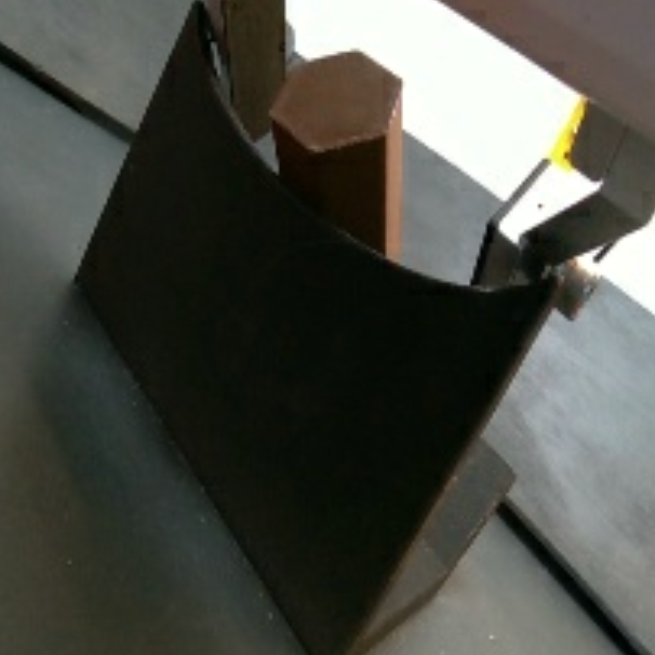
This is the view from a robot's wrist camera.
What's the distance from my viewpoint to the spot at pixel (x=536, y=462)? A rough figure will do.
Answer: About 32 centimetres
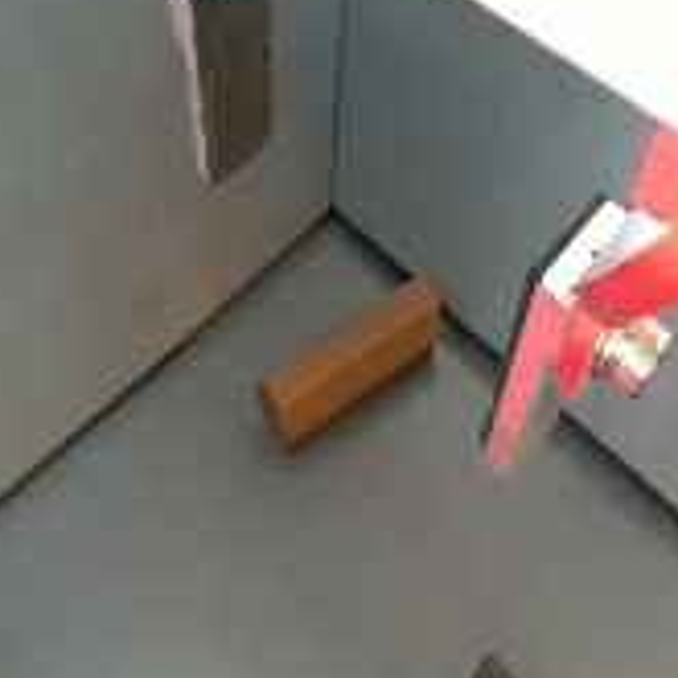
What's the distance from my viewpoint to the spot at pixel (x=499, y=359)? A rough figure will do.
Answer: About 37 centimetres
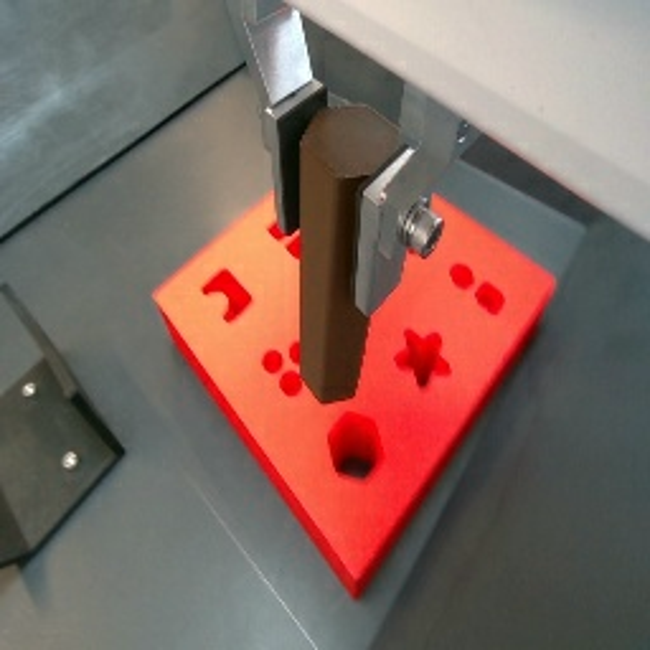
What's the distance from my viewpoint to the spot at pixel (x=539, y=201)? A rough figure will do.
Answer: About 42 centimetres
